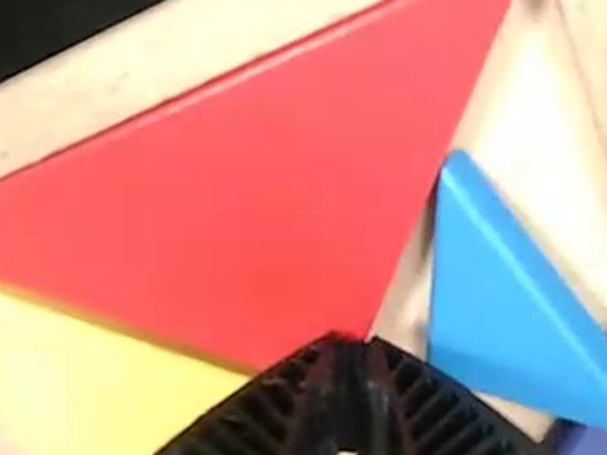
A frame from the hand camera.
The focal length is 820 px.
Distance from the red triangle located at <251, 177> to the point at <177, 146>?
12 millimeters
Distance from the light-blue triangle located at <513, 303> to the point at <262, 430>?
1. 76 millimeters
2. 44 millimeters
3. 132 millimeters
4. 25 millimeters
2.
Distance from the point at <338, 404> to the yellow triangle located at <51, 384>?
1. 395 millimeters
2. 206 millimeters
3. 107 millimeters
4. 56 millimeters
4.
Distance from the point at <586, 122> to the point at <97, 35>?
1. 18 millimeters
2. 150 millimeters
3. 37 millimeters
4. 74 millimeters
4.
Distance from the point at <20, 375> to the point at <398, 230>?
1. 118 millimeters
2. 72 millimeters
2.
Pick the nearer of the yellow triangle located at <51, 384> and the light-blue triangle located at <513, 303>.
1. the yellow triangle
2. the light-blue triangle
2.
